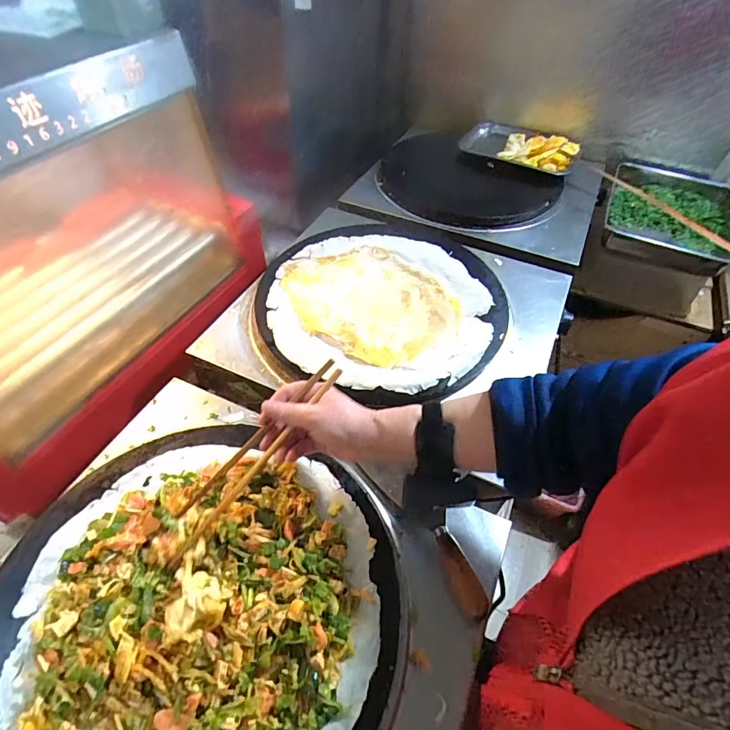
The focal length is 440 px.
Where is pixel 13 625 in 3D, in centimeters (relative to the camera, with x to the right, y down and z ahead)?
(-32.4, 24.1, 40.2)

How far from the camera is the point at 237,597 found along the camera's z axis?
40.6cm

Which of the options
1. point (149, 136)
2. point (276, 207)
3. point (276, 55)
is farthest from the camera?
point (276, 207)

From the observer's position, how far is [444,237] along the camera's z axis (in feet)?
2.681

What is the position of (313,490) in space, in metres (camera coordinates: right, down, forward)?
(-0.057, 0.142, 0.490)

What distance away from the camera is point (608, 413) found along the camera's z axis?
0.348m

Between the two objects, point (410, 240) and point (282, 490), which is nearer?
point (282, 490)

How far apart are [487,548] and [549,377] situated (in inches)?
8.54

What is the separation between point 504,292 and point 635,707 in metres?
0.600

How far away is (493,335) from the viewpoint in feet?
2.074

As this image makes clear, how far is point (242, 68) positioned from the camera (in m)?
0.989

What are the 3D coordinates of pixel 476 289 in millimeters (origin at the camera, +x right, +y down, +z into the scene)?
(177, -120, 693)

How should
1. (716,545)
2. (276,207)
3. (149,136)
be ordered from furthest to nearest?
(276,207) > (149,136) > (716,545)

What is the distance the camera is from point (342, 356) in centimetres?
60.3

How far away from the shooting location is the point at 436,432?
41.7 centimetres

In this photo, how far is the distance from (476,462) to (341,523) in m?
0.164

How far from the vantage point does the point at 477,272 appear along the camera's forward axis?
2.377 feet

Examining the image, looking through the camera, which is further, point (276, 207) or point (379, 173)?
point (276, 207)

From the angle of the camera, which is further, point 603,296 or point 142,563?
point 603,296

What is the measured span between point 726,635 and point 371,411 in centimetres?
30.9

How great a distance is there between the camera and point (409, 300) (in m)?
0.680

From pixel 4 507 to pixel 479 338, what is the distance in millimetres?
639

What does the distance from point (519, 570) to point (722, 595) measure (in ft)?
3.778
